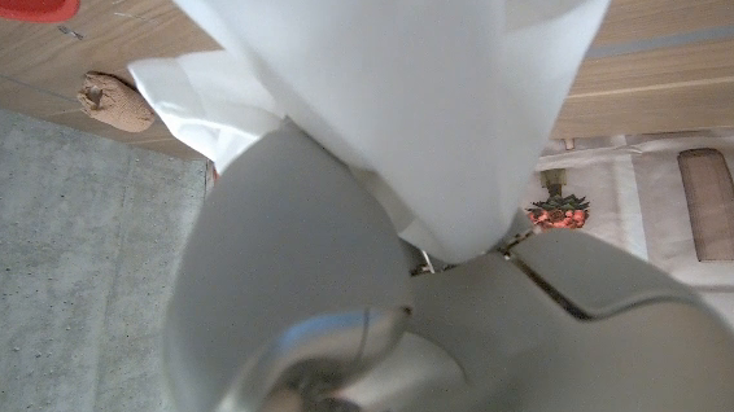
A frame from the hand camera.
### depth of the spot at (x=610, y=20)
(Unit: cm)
About 25.1 centimeters

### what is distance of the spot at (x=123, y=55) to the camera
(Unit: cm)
About 37.7 centimeters

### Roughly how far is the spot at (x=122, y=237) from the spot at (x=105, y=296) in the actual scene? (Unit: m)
About 0.141 meters

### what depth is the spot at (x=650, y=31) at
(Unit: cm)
About 25.9 centimeters

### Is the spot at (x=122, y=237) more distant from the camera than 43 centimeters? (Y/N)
Y

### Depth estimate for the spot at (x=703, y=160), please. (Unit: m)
About 0.430 meters

